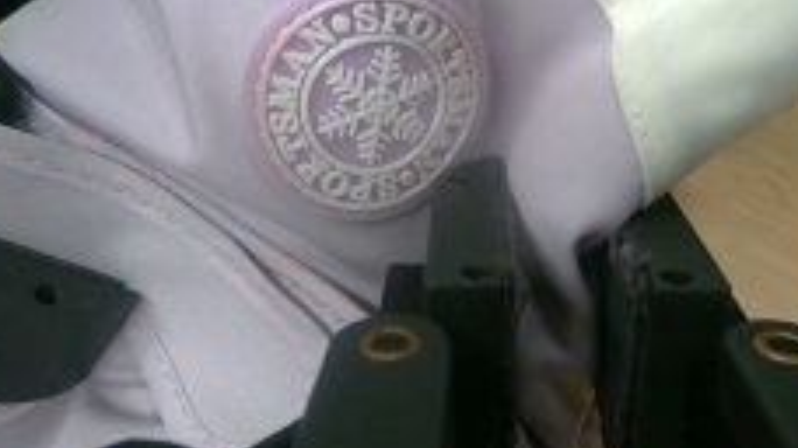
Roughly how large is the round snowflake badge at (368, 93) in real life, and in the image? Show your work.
True size ≈ 2.7 cm
Edge pixels: (287, 175), (448, 15)
Size in the image = √((448 − 287)² + (175 − 15)²) = 227 px
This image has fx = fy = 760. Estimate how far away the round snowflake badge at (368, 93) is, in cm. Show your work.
Depth = focal length × true size / size in the image = 760 × 2.7 / 227 = 9.0 cm
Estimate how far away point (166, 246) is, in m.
0.093
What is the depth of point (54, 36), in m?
0.092
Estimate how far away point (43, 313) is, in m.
0.082
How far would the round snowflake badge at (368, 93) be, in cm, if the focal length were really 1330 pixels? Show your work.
Depth = focal length × true size / size in the image = 1330 × 2.7 / 227 = 15.8 cm
